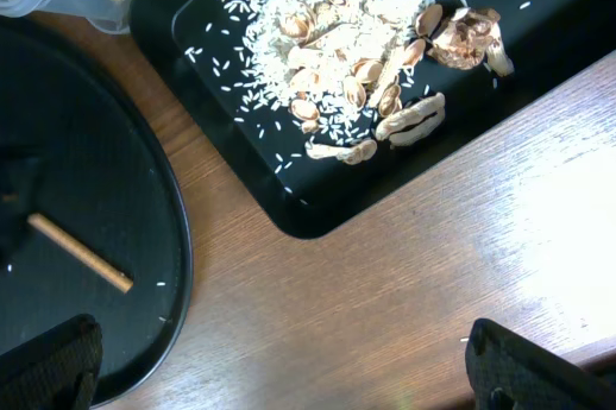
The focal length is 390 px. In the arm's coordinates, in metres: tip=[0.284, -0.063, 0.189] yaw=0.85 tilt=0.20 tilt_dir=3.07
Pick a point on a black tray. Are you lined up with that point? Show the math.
Black tray: pixel (585, 17)
Where the gripper would land: (316, 174)
Error right in the image ~ 0.160 m
Error up in the image ~ 0.102 m
Image right, in the arm's axes = (cos(yaw), sin(yaw)) = (cos(0.85), sin(0.85)) = (0.660, 0.751)
Image up, in the arm's axes = (-sin(yaw), cos(yaw)) = (-0.751, 0.660)
Move = error right * image right + error up * image up = 0.160 * (0.660, 0.751) + 0.102 * (-0.751, 0.660) = (0.029, 0.187) m
Target = tip + move = (0.284, -0.063) + (0.029, 0.187) = (0.313, 0.124) m
Length of the move = sqrt(0.029**2 + 0.187**2) = 0.189 m
Lined up (within 0.02 m)? 0.189 >= 0.02, so no
